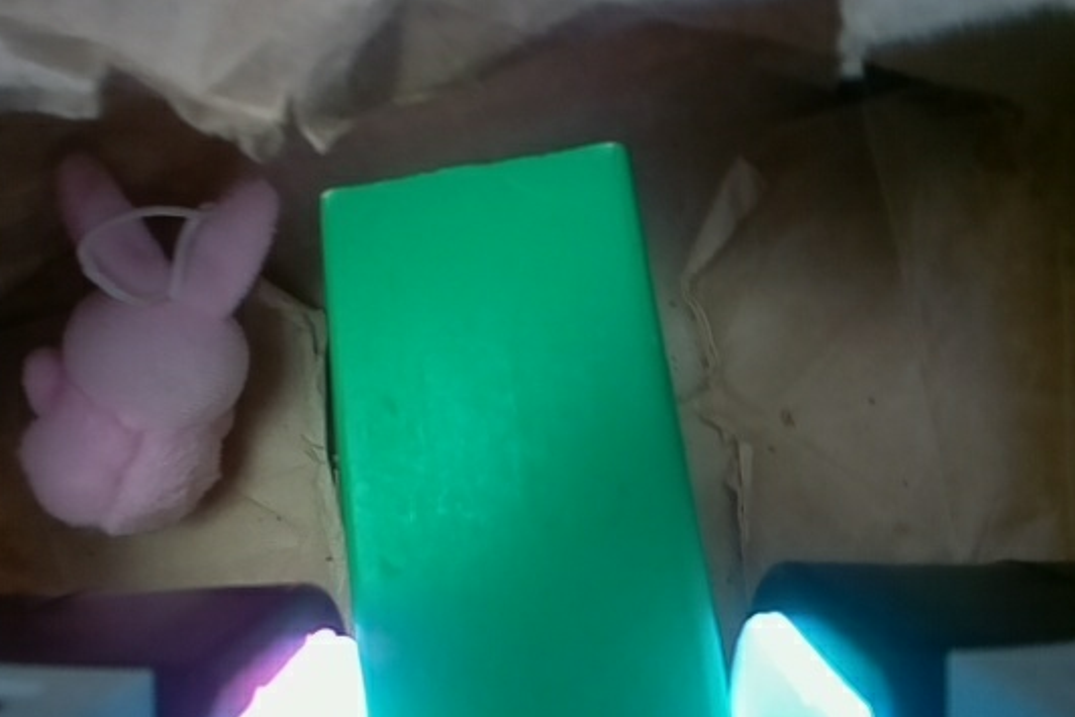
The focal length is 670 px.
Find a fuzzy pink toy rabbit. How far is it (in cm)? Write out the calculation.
Pixel: (138, 376)
Edges: (63, 334), (248, 369)
Apparent size = sqrt((248 - 63)**2 + (369 - 334)**2) = 188 px
Physical size ~ 3.8 cm
Distance = focal length * physical size / apparent size = 670 * 3.8 / 188 = 13.5 cm
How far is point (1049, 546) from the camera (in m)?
0.152
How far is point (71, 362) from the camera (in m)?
0.137
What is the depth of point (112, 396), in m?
0.137
